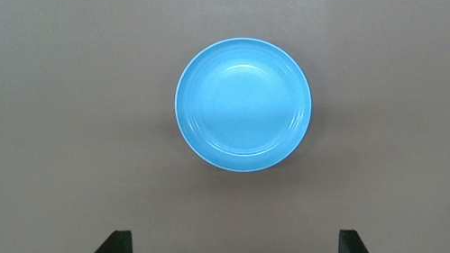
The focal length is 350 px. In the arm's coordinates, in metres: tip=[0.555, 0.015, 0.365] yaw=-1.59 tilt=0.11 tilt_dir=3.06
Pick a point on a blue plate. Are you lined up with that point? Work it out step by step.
Blue plate: pixel (243, 102)
Where the gripper would land: (253, 99)
Gap right in the picture ≈ -0.016 m
Gap up in the picture ≈ -0.003 m
Picture right, in the arm's axes = (cos(yaw), sin(yaw)) = (cos(-1.59), sin(-1.59)) = (-0.019, -1.000)
Picture up, in the arm's axes = (-sin(yaw), cos(yaw)) = (1.000, -0.019)
Move = gap right · picture right + gap up · picture up = -0.016 · (-0.019, -1.000) + (-0.003) · (1.000, -0.019) = (-0.003, 0.016) m
New position = tip + move = (0.555, 0.015) + (-0.003, 0.016) = (0.552, 0.031) m
Length of the move = √((-0.003)² + 0.016²) = 0.016 m
Lined up (within 0.02 m)? 0.016 < 0.02, so yes
